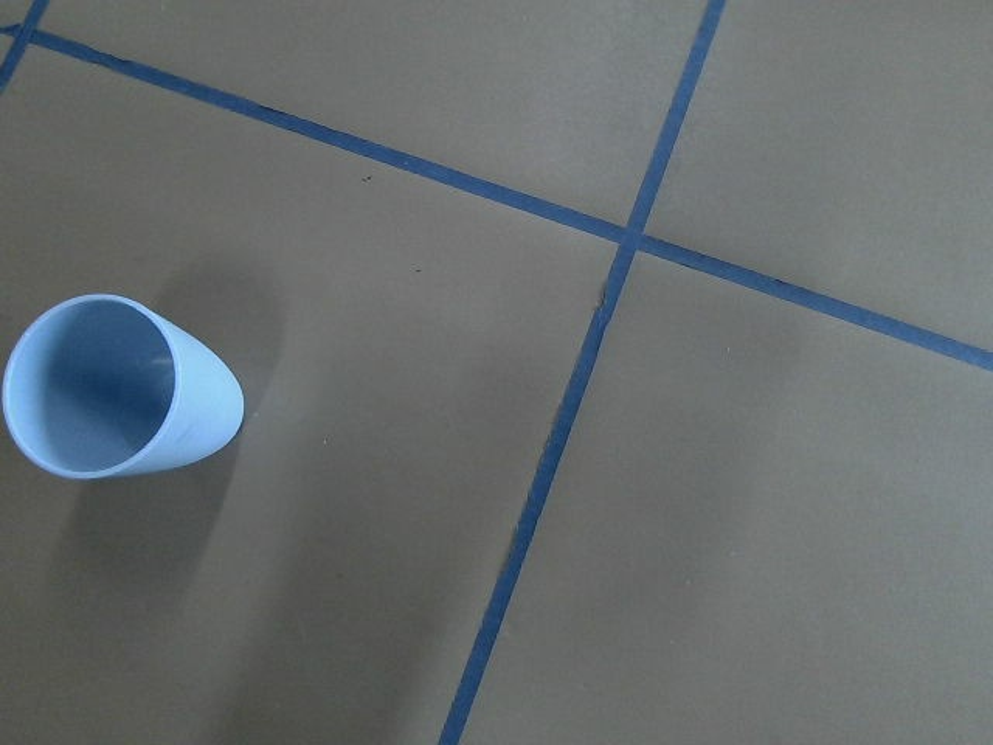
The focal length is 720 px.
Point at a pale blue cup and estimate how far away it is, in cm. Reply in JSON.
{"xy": [112, 391], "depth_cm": 38.3}
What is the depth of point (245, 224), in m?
0.425
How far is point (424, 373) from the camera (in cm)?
40.9
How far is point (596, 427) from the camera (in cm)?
40.2
